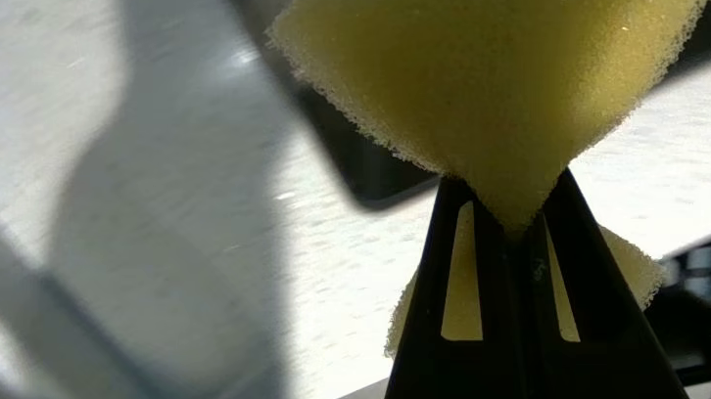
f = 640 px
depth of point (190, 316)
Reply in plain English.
Estimated at 37.1 centimeters.

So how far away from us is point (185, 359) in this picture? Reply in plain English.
I'd estimate 37.9 centimeters.

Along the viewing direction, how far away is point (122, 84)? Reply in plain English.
It's 32.6 centimeters away.

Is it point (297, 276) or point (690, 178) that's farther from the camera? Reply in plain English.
Point (297, 276) is further.

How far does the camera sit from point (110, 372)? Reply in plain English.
The camera is 36.1 centimeters from point (110, 372).

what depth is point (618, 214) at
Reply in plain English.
I'd say 32.3 centimeters.

